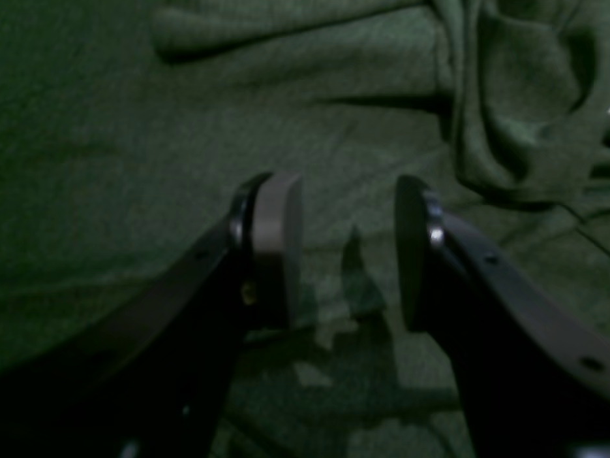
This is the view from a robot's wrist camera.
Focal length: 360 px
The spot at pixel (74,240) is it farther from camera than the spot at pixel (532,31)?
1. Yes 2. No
1

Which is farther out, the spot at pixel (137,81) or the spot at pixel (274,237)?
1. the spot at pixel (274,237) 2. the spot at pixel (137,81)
2

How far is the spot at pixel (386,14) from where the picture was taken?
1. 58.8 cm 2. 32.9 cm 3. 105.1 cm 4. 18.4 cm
4

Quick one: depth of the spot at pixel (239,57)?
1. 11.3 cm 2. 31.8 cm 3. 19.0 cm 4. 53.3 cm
3

